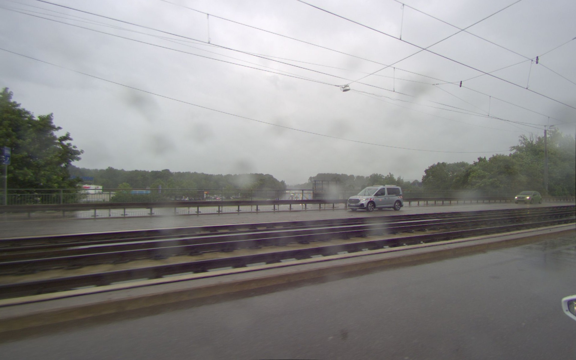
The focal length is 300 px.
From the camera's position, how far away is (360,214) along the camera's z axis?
13.0 m

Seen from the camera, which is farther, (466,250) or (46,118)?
(46,118)

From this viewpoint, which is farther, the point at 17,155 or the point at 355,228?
the point at 17,155

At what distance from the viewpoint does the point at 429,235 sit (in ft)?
26.7

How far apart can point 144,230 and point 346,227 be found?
6.16 metres

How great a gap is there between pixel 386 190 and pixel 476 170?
1774 inches

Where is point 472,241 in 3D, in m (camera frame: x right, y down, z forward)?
(4.63, 1.45, 7.50)

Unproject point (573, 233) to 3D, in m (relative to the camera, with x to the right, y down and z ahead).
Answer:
(9.09, 1.58, 9.47)

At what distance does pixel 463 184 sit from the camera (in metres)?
60.7

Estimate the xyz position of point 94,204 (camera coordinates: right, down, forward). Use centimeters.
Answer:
(-1010, 112, 1520)

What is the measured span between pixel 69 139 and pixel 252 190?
13566mm

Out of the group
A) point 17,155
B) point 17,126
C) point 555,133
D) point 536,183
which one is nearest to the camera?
point 17,155

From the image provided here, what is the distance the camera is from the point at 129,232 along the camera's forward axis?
8.46 metres

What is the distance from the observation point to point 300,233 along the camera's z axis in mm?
7610

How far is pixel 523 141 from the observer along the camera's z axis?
76.8 metres

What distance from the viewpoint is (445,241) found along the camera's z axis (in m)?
7.15

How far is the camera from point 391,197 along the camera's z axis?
841 inches

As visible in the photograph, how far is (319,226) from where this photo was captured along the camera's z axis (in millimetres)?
8938

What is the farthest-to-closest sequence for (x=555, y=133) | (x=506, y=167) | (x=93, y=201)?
(x=555, y=133), (x=506, y=167), (x=93, y=201)

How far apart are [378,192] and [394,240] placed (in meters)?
13.9

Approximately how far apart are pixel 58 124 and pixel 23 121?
1.81m

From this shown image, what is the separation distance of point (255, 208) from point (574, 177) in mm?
76171

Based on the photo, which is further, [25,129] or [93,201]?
[25,129]
